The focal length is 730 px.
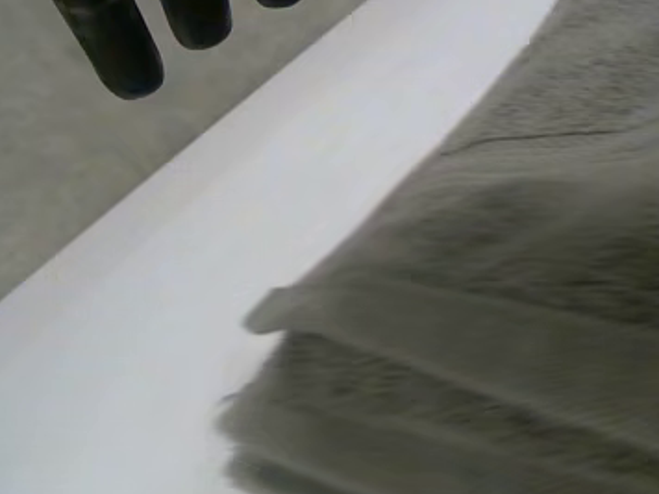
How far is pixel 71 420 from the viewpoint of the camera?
34.2 cm

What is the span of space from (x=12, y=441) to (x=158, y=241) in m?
0.158

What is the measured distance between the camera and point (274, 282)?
1.065 feet

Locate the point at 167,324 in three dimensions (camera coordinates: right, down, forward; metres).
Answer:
(-0.077, 0.038, 0.360)

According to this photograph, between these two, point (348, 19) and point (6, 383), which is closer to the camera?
point (6, 383)

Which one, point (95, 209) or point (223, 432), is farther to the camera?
point (95, 209)

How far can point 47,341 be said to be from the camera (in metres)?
0.454

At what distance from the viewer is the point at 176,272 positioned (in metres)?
0.410

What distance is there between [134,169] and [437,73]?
1.105 feet

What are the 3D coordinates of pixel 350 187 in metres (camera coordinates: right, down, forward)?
(0.011, -0.029, 0.356)

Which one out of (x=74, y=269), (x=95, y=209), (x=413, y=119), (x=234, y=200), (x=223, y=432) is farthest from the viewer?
(x=95, y=209)

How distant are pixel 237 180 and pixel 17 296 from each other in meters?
0.232

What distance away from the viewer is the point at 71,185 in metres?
0.640

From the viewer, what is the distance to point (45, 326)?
0.482 m

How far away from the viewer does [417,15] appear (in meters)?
0.555

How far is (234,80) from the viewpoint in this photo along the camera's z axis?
0.689 m

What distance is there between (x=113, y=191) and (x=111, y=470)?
40.6cm

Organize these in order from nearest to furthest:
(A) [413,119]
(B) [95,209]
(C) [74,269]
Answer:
(A) [413,119] < (C) [74,269] < (B) [95,209]

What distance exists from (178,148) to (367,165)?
0.344 meters

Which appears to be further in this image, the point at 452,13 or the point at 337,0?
the point at 337,0

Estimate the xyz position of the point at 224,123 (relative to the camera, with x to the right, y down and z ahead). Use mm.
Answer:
(-91, -110, 659)

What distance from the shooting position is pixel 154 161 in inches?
26.28

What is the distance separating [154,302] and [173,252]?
0.182 feet
